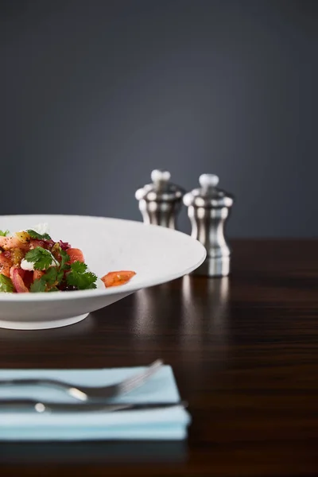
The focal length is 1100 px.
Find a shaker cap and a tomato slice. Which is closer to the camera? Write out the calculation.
Shaker cap: pixel (160, 188), depth ≈ 117.7 cm
Tomato slice: pixel (118, 277), depth ≈ 103.0 cm
Compare the depths: 103.0 < 117.7
Closer: tomato slice
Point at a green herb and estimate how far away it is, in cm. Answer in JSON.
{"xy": [40, 258], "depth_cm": 93.5}
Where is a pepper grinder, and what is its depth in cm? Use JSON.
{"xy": [210, 224], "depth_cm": 113.5}
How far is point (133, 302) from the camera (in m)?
1.029
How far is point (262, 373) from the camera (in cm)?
84.3
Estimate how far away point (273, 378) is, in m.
0.833
